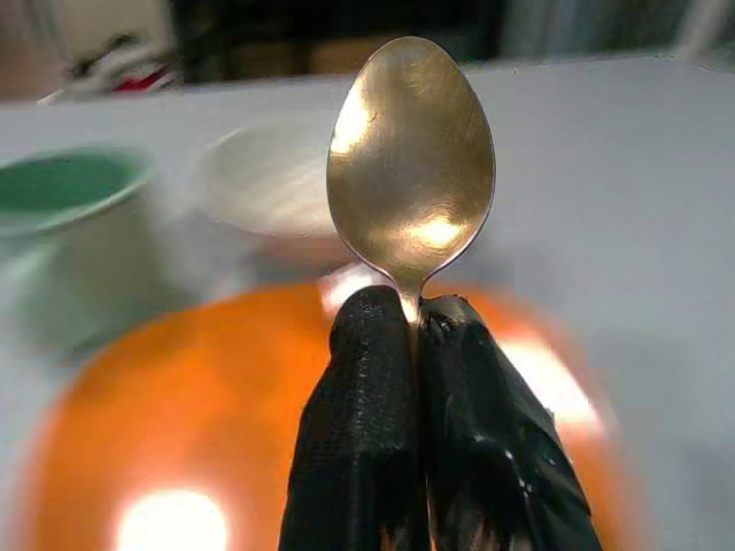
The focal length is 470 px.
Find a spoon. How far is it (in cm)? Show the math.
Position in the image: (411, 157)
Edges: (330, 149), (479, 227)
Size in pixels = sqrt((479 - 330)**2 + (227 - 149)**2) = 168 px
True size ~ 4.2 cm
Depth = focal length * true size / size in pixels = 470 * 4.2 / 168 = 11.8 cm
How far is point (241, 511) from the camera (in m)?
0.177
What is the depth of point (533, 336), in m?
0.242
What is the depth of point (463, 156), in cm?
11.3
